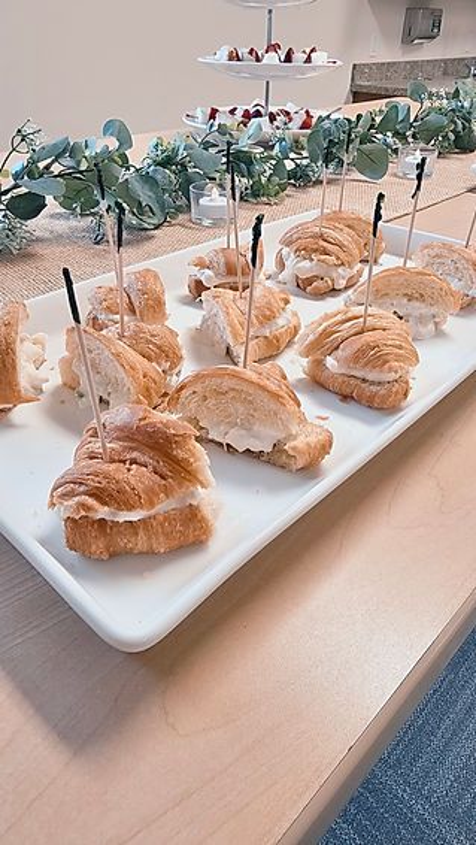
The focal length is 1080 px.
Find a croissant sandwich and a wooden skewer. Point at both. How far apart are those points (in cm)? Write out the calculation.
Croissant sandwich: at (135, 487), depth ≈ 46.9 cm
Wooden skewer: at (85, 360), depth ≈ 47.2 cm
Difference across the image ≈ 5.9 cm
Depth difference = 47.2 - 46.9 = 0.3 cm
Distance = √(difference across the image² + depth difference²) = √(5.9² + 0.3²) = 5.9 cm
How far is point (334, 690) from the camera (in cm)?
43.3
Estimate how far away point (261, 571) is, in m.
0.488
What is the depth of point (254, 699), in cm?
42.9
